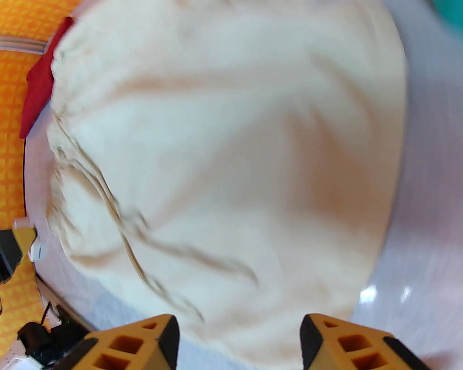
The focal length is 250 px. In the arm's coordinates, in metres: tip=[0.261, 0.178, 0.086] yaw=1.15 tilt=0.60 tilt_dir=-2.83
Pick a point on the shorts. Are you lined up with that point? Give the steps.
Shorts: pixel (234, 144)
Spot straight below the gripper: (284, 262)
Offset right in the picture ~ -0.036 m
Offset up in the picture ~ 0.083 m
Picture right, in the arm's axes = (cos(yaw), sin(yaw)) = (cos(1.15), sin(1.15)) = (0.408, 0.913)
Picture up, in the arm's axes = (-sin(yaw), cos(yaw)) = (-0.913, 0.408)
Move = offset right * picture right + offset up * picture up = -0.036 * (0.408, 0.913) + 0.083 * (-0.913, 0.408) = (-0.090, 0.001) m
New position = tip + move = (0.261, 0.178) + (-0.090, 0.001) = (0.171, 0.179) m
Distance to move = sqrt((-0.090)**2 + 0.001**2) = 0.090 m
Lined up (within 0.02 m)? 0.090 >= 0.02, so no
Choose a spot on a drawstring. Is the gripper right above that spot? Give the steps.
Drawstring: pixel (127, 235)
Spot straight below the gripper: (284, 262)
Offset right in the picture ~ -0.160 m
Offset up in the picture ~ 0.006 m
Picture right, in the arm's axes = (cos(yaw), sin(yaw)) = (cos(1.15), sin(1.15)) = (0.408, 0.913)
Picture up, in the arm's axes = (-sin(yaw), cos(yaw)) = (-0.913, 0.408)
Move = offset right * picture right + offset up * picture up = -0.160 * (0.408, 0.913) + 0.006 * (-0.913, 0.408) = (-0.071, -0.144) m
New position = tip + move = (0.261, 0.178) + (-0.071, -0.144) = (0.190, 0.034) m
Distance to move = sqrt((-0.071)**2 + (-0.144)**2) = 0.161 m
Lined up (within 0.02 m)? 0.161 >= 0.02, so no
